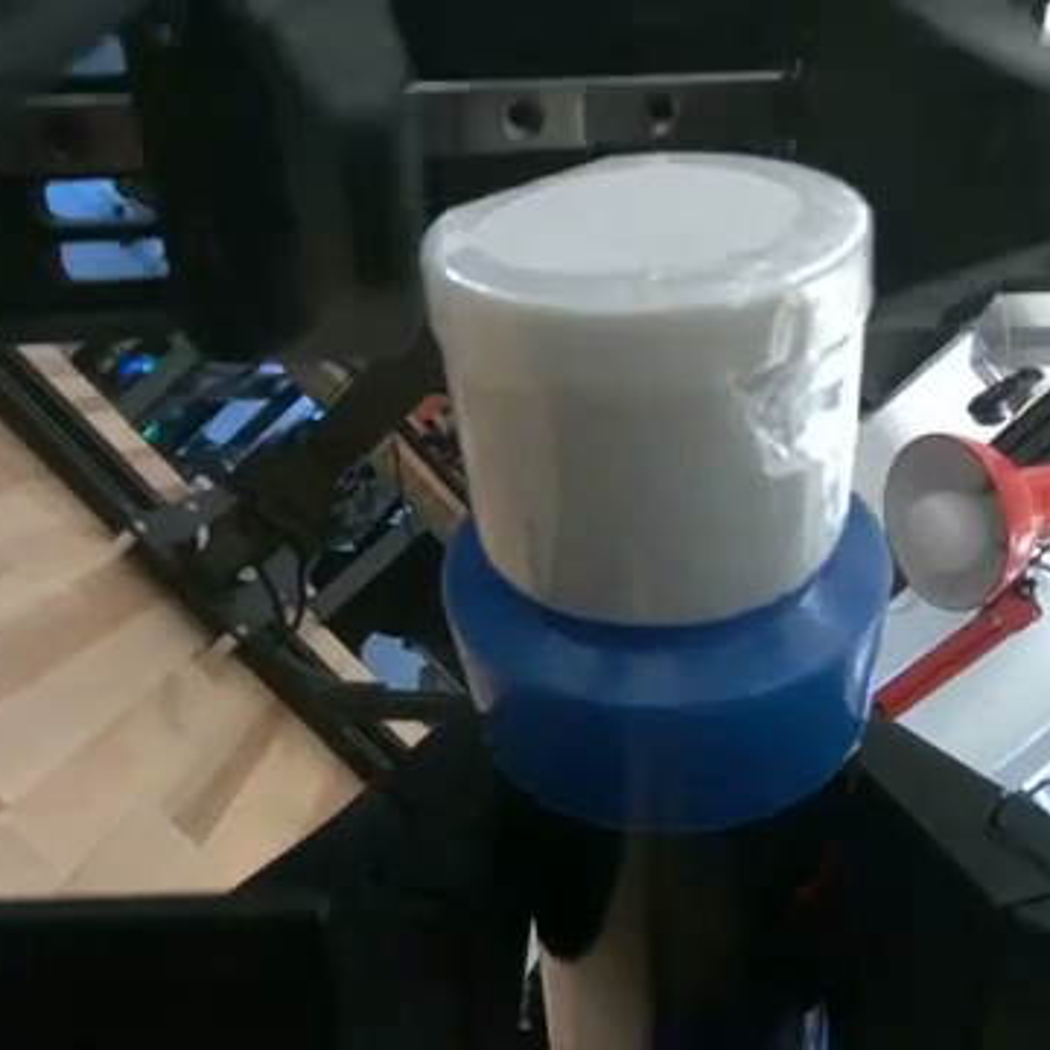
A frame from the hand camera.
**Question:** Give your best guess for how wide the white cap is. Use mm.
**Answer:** 25 mm.

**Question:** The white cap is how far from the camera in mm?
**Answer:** 51 mm.

